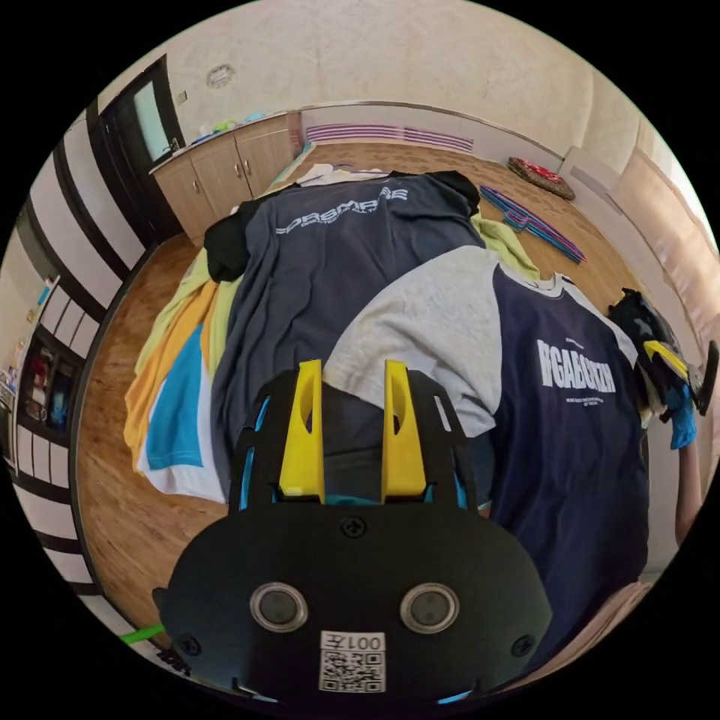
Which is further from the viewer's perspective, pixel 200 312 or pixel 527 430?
pixel 200 312

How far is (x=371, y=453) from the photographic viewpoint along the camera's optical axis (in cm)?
22.1

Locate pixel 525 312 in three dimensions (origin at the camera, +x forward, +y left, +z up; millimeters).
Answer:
(267, -255, 82)

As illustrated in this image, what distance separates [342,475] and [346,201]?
1.592 ft

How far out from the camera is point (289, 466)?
6.6 centimetres

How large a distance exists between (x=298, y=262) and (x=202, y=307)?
183mm

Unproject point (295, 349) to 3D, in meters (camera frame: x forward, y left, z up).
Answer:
(0.239, 0.080, 0.018)

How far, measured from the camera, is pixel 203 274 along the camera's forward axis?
12.37 inches

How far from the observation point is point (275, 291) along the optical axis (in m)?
0.282

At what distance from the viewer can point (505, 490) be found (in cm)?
20.3

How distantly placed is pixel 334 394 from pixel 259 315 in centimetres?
15.0

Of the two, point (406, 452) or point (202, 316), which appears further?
point (202, 316)

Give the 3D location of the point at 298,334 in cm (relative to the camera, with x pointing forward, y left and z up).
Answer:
(24.7, 7.9, 3.6)

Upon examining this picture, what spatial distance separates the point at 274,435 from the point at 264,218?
461mm

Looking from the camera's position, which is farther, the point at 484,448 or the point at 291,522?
the point at 484,448

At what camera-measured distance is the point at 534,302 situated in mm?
296

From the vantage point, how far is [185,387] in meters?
0.237

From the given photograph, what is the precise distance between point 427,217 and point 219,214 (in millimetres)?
1869

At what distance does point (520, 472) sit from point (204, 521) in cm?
120.6

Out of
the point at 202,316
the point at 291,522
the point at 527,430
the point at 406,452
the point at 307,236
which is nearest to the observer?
the point at 291,522

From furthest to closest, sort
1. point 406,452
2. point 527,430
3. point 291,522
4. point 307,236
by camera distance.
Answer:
point 307,236 > point 527,430 > point 406,452 > point 291,522

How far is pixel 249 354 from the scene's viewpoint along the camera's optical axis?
24.0cm

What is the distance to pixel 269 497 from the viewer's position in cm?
5.6
